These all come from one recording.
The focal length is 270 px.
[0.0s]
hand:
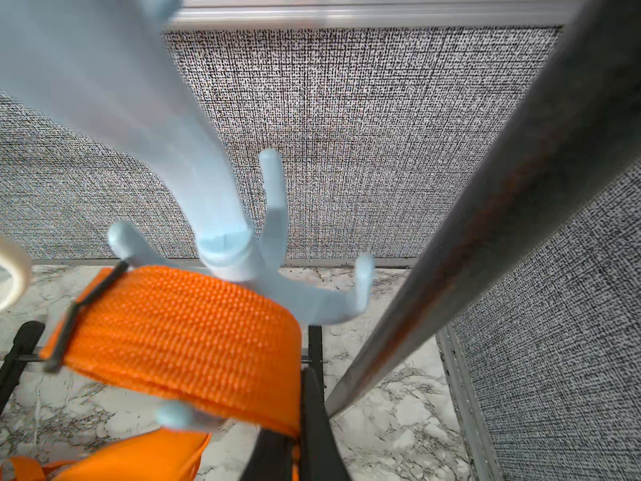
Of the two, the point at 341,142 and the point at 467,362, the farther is the point at 467,362.
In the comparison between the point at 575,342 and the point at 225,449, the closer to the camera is the point at 575,342.
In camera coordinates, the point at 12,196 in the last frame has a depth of 45.7 cm.
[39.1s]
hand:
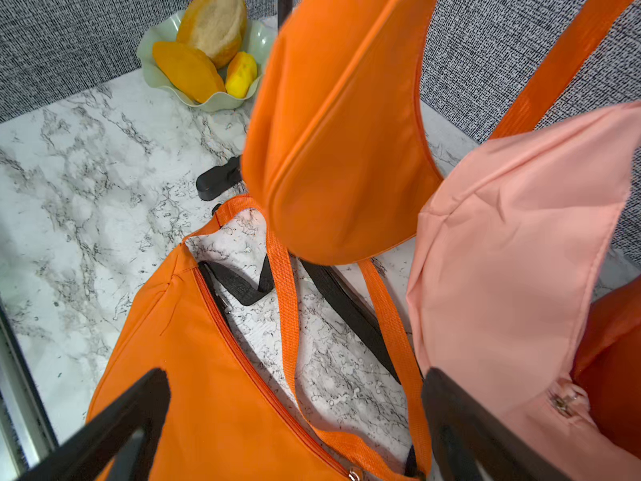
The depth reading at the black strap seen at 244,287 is 33.1 cm.
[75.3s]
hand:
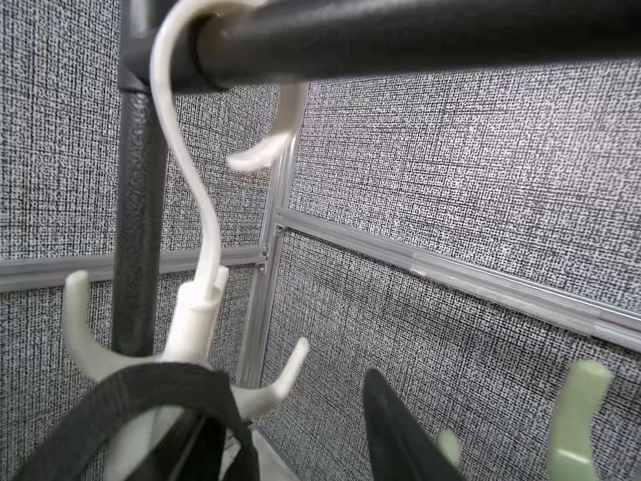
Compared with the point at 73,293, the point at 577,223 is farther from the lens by 25.1 cm.
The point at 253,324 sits 58.4 cm from the camera.
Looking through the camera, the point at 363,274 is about 49.0 cm away.
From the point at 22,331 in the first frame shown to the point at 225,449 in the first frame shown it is 46.9 cm.
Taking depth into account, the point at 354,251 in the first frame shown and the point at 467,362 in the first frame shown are 30.7 cm apart.
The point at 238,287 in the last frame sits 54.6 cm from the camera.
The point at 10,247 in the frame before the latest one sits 30.8 cm from the camera.
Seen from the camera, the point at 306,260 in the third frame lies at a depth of 56.7 cm.
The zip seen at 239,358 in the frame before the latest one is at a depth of 29.0 cm.
